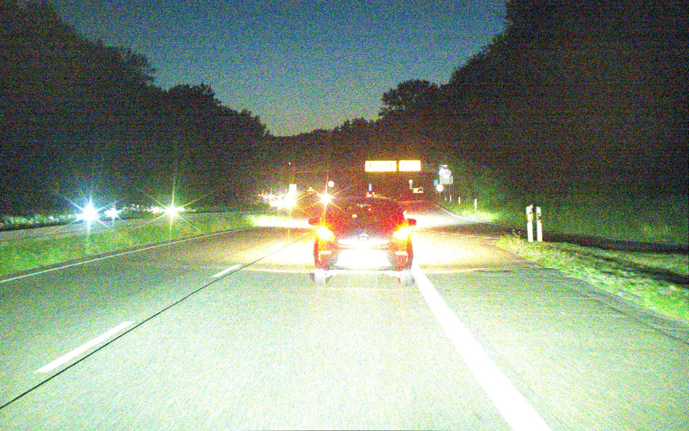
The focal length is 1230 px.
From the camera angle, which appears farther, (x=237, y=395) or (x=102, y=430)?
(x=237, y=395)

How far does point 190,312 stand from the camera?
1580 centimetres

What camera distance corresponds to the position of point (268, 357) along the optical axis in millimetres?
11579

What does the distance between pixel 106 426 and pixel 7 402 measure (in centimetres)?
127

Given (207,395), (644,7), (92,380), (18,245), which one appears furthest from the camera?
(644,7)

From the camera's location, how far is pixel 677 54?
42976 mm

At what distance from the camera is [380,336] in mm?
13408

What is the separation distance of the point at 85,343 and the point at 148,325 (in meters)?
1.63

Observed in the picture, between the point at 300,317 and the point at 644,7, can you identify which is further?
the point at 644,7

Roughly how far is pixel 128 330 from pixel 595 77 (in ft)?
130

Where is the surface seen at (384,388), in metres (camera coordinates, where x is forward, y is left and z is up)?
(9.77, -0.33, -1.40)

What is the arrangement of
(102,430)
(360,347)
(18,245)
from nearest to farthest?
(102,430)
(360,347)
(18,245)

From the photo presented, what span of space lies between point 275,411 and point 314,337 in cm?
443

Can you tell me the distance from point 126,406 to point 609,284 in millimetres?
13348

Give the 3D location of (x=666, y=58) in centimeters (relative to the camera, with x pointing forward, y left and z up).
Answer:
(4339, -1144, 534)

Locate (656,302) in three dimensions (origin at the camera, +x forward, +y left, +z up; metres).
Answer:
(16.83, -4.31, -1.25)

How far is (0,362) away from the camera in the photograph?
11007 mm

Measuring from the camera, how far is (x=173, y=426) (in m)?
8.06

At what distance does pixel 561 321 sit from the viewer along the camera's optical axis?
49.9 feet

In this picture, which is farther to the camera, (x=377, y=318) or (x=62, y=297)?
(x=62, y=297)

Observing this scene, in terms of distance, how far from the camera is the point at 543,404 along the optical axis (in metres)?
9.03

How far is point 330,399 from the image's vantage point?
363 inches

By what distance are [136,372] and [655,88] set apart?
39340mm
